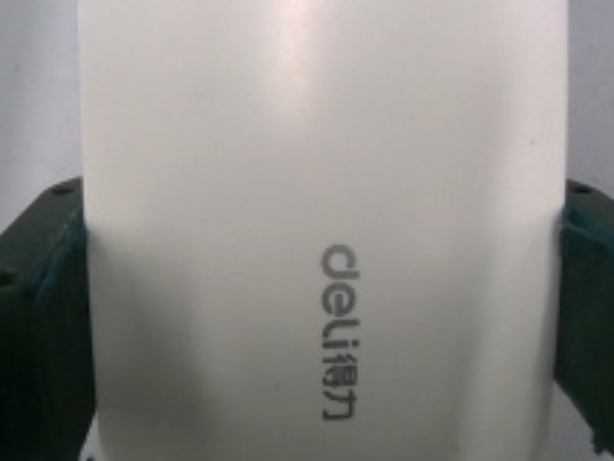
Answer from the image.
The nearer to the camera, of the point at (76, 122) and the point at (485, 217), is the point at (485, 217).
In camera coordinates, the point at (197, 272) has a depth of 9cm.
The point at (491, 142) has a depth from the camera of 9cm.
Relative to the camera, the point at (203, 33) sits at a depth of 8cm.
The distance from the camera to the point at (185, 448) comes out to 9cm.
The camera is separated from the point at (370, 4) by 8cm.
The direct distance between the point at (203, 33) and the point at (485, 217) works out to 5cm.
